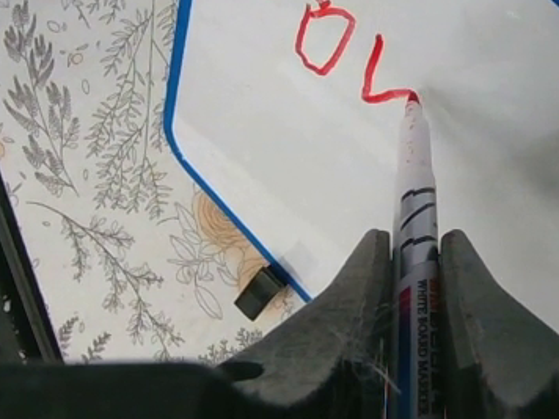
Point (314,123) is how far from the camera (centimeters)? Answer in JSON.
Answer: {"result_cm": 24.3}
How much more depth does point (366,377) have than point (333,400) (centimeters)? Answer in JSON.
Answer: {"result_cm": 2.4}
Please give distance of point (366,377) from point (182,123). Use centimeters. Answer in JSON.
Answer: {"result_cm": 24.6}
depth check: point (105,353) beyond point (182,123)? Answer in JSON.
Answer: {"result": true}
